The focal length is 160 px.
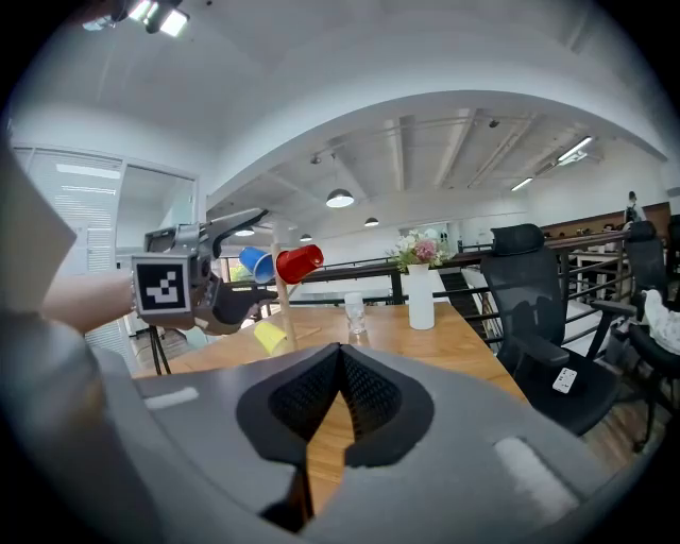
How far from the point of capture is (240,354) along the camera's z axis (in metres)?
0.469

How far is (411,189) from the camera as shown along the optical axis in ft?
18.257

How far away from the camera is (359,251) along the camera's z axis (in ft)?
21.697

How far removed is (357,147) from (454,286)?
5.097 m

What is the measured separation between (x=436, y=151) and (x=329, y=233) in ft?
15.996

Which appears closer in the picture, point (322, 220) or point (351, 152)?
point (351, 152)

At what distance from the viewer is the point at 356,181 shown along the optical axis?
454.3 centimetres

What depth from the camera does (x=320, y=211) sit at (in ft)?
21.562

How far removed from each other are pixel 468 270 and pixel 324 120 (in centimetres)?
611.3

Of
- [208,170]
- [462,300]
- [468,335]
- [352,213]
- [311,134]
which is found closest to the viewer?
[468,335]

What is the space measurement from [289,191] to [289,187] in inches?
10.70

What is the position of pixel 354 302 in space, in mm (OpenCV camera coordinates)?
(45, 133, 567)

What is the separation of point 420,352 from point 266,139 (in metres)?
1.939

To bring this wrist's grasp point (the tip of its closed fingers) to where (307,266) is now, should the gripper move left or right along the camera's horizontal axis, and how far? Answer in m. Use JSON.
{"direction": "left", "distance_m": 0.057}

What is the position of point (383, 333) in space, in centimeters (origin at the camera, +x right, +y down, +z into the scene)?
(14.9, 24.6, 54.5)

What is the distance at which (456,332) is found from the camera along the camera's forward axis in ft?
1.441

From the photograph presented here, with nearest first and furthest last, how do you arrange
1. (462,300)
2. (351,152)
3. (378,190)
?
(351,152) < (462,300) < (378,190)

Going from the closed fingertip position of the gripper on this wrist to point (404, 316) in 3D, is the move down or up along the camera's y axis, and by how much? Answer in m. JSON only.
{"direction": "down", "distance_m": 0.173}

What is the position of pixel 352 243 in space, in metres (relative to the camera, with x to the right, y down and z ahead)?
(0.438, -0.909, 6.667)

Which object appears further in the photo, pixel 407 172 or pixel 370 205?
pixel 370 205

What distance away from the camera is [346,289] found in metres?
6.473

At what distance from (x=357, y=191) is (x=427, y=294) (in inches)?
209.35

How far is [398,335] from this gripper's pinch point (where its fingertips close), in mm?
489

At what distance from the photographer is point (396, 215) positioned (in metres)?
5.927

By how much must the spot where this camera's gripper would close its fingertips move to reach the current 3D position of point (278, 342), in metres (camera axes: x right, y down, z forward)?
(-0.130, 0.115, 0.209)

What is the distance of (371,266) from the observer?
1.043 metres
